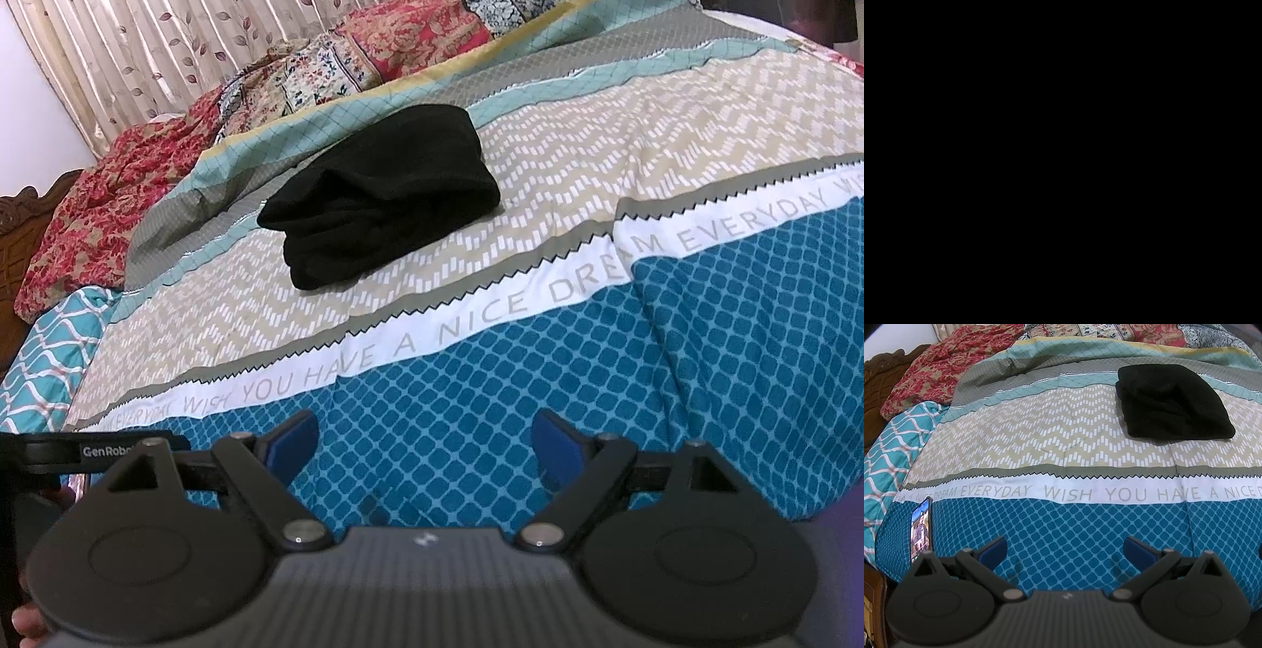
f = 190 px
the bed at (1038, 443) camera depth - 30.7 centimetres
front-most of the surface at (1162, 366), the surface at (1070, 554) - The surface at (1070, 554)
dist the bed at (1038, 443) to the surface at (938, 392) - 64.9 centimetres
the surface at (1051, 423) depth (from camera) - 33.4 centimetres
the surface at (1008, 570) observed depth - 19.6 centimetres
further back: the surface at (1066, 374) or the surface at (938, 392) - The surface at (938, 392)
the surface at (966, 486) observed depth - 28.9 centimetres
